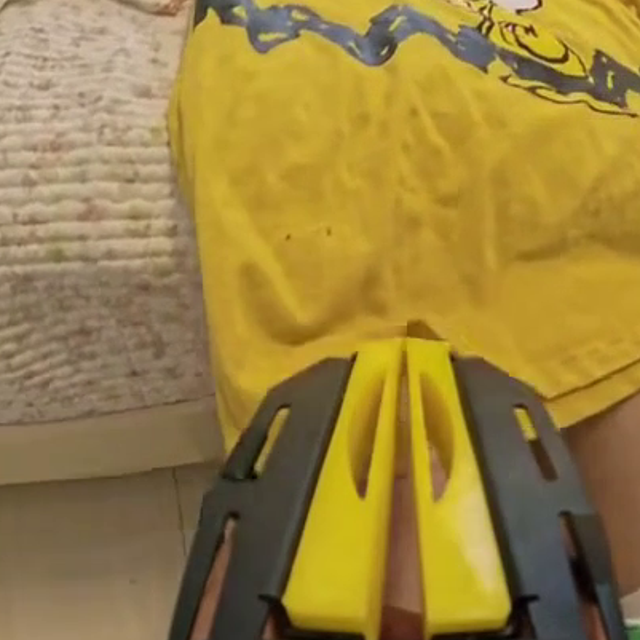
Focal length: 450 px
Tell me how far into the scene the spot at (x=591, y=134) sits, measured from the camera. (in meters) 0.294 m
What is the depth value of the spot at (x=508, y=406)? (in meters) 0.091 m
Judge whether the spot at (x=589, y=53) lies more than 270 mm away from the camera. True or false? True
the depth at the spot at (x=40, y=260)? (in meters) 0.234 m
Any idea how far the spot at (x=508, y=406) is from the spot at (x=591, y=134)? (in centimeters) 31.3 cm
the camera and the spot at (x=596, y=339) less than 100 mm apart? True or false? False
